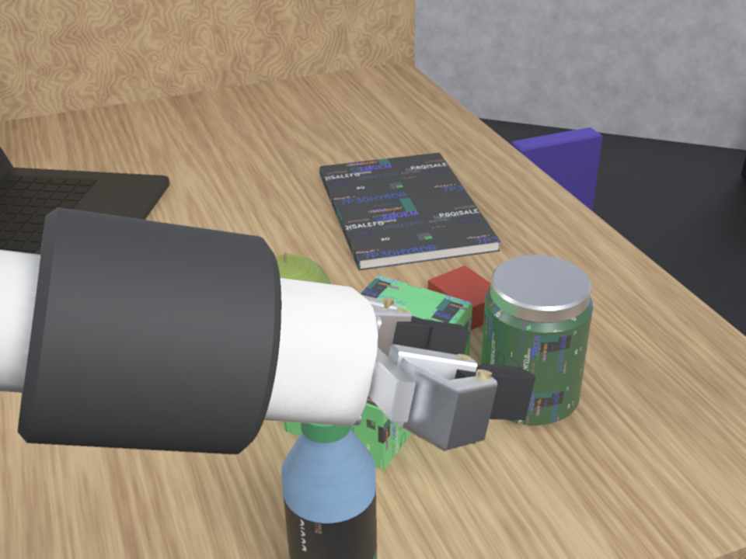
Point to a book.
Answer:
[406,211]

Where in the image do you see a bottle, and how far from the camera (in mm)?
(329, 495), 531 mm

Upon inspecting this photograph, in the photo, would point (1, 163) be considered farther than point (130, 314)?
Yes

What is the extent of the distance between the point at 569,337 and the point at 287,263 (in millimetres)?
265

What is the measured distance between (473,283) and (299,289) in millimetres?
599

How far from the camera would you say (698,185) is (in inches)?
113.35

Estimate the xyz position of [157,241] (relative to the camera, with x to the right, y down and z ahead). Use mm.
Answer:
(-62, -11, 261)

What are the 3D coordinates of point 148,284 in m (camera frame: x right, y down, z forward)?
(-0.062, 0.001, 0.250)

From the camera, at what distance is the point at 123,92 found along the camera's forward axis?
1330 millimetres

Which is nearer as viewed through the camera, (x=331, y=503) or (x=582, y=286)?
(x=331, y=503)

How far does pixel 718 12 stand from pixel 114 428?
302.2cm

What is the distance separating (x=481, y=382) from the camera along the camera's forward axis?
26.6 cm

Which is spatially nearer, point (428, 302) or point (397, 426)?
point (397, 426)

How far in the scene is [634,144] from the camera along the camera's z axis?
123.64 inches

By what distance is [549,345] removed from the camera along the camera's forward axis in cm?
69.4

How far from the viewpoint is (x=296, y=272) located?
31.85 inches

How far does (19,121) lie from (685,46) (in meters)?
2.35

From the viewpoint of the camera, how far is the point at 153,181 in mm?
1100

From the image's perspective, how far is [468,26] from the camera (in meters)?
3.18
